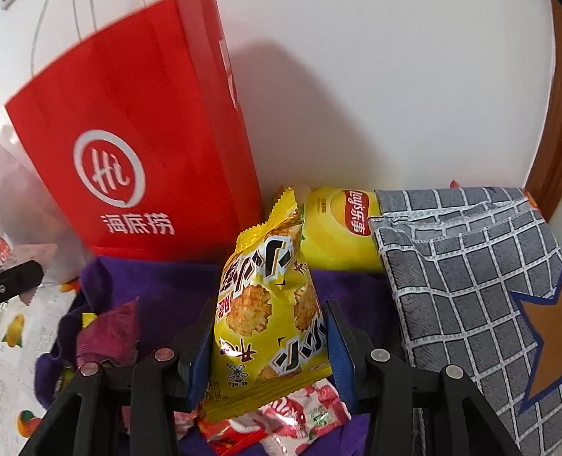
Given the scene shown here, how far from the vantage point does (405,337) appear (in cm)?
16.4

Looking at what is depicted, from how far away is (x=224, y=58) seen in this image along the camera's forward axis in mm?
187

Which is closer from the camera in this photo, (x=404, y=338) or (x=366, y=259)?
(x=404, y=338)

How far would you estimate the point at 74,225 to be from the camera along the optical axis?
246mm

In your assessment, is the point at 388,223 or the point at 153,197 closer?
the point at 153,197

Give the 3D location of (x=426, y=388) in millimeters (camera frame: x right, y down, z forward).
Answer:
(47, 50, 61)

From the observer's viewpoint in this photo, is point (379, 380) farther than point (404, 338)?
No

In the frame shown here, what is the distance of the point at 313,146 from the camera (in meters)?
0.302

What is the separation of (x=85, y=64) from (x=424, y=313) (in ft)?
1.030

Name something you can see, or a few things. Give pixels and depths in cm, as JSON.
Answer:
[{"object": "cloth bin", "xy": [166, 286], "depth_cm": 26.7}, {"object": "folded cloth", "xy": [477, 290], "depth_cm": 20.2}]

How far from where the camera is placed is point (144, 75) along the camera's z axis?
0.129 metres

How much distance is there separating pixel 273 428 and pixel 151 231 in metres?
0.212

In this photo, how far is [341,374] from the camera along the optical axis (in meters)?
0.078

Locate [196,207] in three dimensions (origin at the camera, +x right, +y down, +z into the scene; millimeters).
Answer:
(-71, -18, 210)

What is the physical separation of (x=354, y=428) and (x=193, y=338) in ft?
0.482

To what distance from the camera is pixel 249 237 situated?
0.111 m

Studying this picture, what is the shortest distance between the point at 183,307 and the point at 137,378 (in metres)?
0.209

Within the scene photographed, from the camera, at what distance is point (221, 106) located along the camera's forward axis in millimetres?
181
